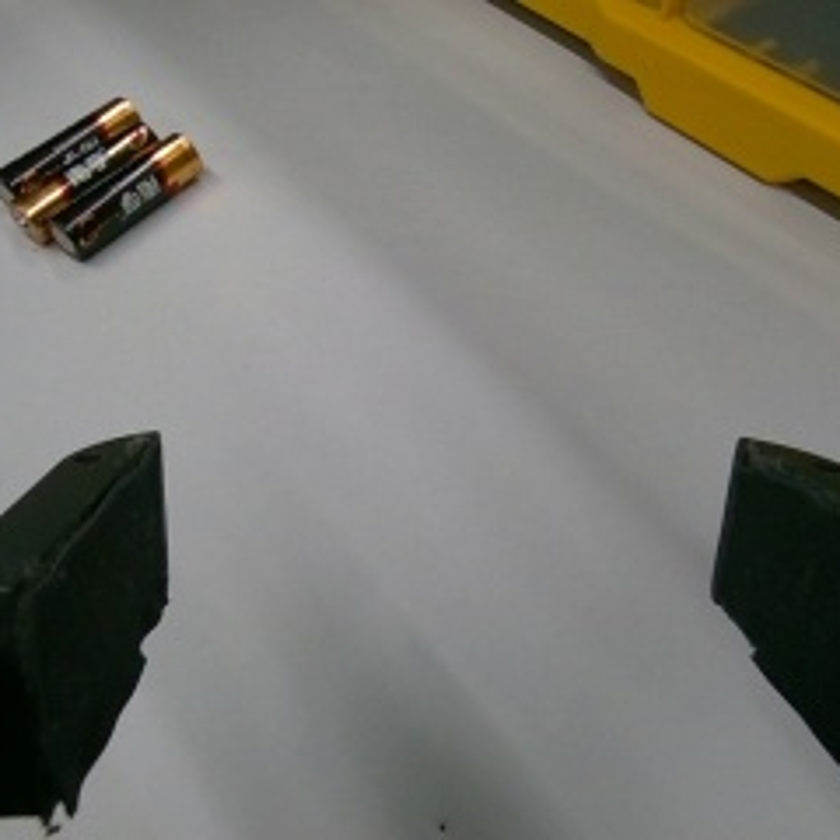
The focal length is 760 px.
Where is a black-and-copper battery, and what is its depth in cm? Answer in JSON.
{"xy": [117, 201], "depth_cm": 22.3}
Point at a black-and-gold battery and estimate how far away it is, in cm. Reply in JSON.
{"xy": [36, 208], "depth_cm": 21.8}
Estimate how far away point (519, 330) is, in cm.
20.3
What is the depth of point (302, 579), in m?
0.165
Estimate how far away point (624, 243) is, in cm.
22.0
